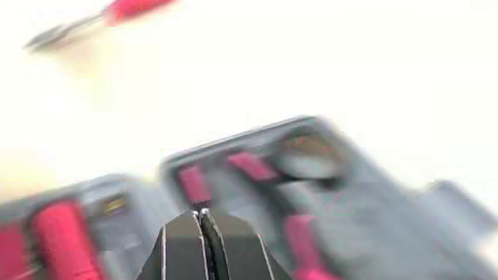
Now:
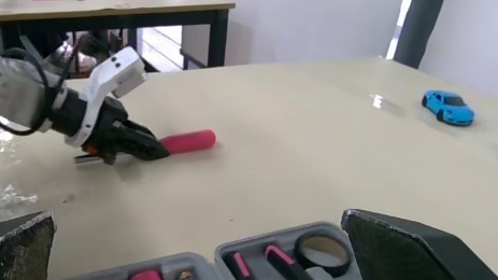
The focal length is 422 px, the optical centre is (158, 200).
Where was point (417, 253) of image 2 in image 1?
on the gripper
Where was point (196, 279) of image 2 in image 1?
[129, 211]
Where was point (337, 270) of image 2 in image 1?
[330, 184]
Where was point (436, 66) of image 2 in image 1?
out of view
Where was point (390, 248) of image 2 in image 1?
on the gripper
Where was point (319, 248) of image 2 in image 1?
[305, 151]
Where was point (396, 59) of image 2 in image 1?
out of view
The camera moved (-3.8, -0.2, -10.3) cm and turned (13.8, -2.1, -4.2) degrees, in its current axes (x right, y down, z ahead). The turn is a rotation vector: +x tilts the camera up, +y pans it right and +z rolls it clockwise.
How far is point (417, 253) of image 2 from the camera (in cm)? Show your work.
Same point in image 1: it moves with the camera, so can't triangulate
Depth ≈ 7.3 cm
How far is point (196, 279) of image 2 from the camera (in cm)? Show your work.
Same point in image 1: (129, 211)
Lens distortion: small
Without the rotation = (129, 211) rotated by (-13.8, 2.1, 4.2) degrees = (139, 313)
Parallax in x = 139 - 196 = -57 px
Pixels from centre = 139 - 158 = -19 px
Depth = (focal length · move right - pixels from centre · move ahead) / parallax = (422 · (-3.8) - (-19) · (-10.3)) / (-57) = (-1603.6 - 195.7) / (-57) = -1799.3 / (-57) = 31.6 cm
